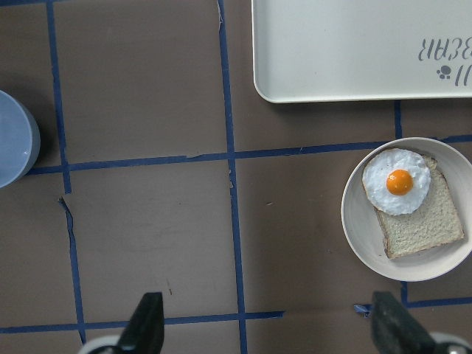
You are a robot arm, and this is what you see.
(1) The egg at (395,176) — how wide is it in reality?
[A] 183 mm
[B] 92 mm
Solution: B
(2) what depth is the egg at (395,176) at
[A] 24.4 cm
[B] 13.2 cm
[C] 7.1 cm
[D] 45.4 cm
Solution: D
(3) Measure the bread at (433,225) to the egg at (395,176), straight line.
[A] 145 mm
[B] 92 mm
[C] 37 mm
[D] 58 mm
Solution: B
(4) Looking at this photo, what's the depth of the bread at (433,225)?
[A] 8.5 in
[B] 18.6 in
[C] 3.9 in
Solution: B
